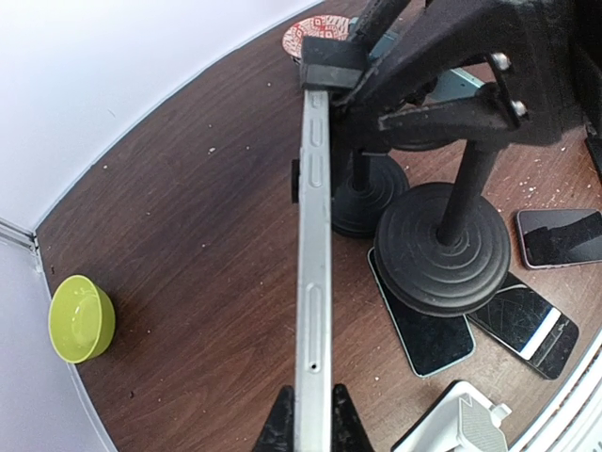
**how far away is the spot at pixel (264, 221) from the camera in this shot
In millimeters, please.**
372

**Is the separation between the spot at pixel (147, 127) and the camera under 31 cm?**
no

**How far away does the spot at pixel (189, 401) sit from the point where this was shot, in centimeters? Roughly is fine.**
31

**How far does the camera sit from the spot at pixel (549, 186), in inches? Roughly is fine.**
13

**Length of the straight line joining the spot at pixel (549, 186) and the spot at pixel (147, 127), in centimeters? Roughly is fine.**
62

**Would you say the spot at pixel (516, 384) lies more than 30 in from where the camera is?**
no

